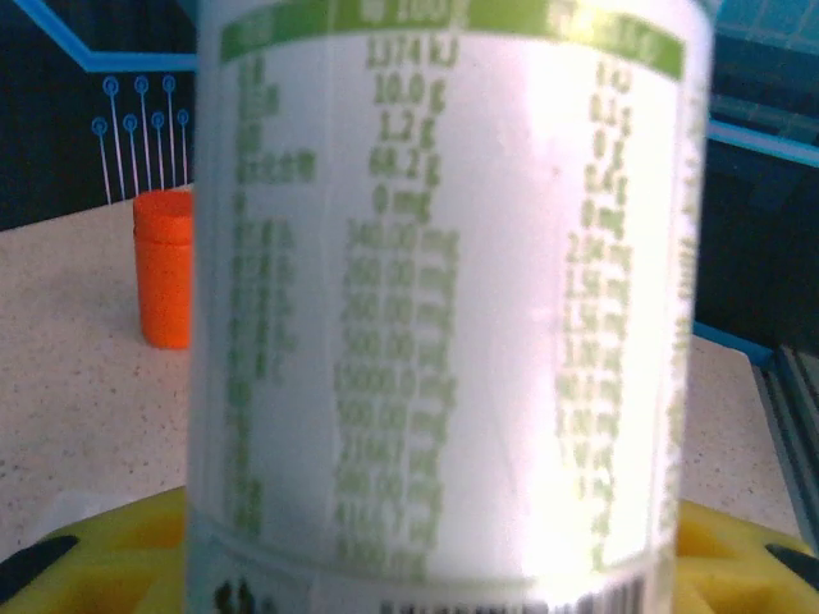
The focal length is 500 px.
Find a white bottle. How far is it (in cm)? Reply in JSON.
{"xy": [447, 296], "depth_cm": 4.4}
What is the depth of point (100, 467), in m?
0.281
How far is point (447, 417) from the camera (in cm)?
4.3
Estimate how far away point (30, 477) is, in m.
0.267
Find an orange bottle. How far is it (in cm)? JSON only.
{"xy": [163, 269], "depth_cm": 34.0}
